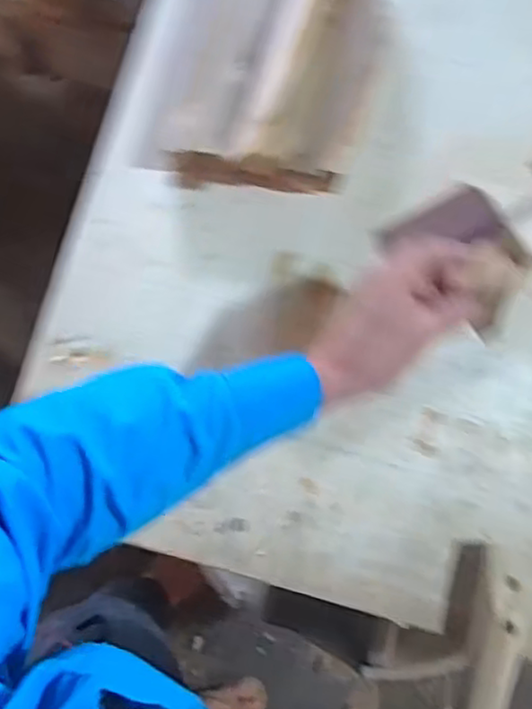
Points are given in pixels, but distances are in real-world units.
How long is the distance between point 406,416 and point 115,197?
0.343 metres

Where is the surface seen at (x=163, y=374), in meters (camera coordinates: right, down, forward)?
(-0.075, 0.014, 0.484)

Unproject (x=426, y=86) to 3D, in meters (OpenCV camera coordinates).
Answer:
(0.160, -0.273, 0.708)

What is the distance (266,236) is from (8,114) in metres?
1.240

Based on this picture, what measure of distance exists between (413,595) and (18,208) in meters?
1.467

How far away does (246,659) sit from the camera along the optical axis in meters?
1.402

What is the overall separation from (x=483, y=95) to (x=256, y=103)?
0.240 m

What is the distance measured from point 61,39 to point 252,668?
1.343 meters

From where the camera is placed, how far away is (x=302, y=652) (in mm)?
1408

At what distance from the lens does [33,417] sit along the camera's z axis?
1.405 feet

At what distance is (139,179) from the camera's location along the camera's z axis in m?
0.650

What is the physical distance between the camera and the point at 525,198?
0.660m

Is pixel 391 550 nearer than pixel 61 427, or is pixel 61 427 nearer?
pixel 61 427

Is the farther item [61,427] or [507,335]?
[507,335]

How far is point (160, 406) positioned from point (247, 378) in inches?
2.64

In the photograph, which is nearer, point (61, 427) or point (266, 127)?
point (61, 427)

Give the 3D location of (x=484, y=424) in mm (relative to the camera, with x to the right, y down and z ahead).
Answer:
(194, 64, 633)

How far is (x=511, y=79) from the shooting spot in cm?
69.8

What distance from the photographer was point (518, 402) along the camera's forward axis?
643 millimetres

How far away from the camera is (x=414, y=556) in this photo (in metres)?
0.615

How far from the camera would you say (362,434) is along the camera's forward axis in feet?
2.050
